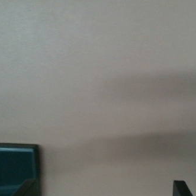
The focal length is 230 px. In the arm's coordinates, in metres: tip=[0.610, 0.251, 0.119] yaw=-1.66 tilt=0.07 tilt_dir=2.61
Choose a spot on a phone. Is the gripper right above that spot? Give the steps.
Phone: pixel (7, 172)
Going straight down, the gripper lands at: (116, 132)
Offset right in the picture ≈ -0.135 m
Offset up in the picture ≈ -0.046 m
Picture right, in the arm's axes = (cos(yaw), sin(yaw)) = (cos(-1.66), sin(-1.66)) = (-0.089, -0.996)
Picture up, in the arm's axes = (-sin(yaw), cos(yaw)) = (0.996, -0.089)
Move = offset right × picture right + offset up × picture up = -0.135 × (-0.089, -0.996) + (-0.046) × (0.996, -0.089) = (-0.034, 0.139) m
Target = tip + move = (0.610, 0.251) + (-0.034, 0.139) = (0.576, 0.390) m
Distance to move = √((-0.034)² + 0.139²) = 0.143 m
Lined up (within 0.02 m)? 0.143 ≥ 0.02, so no
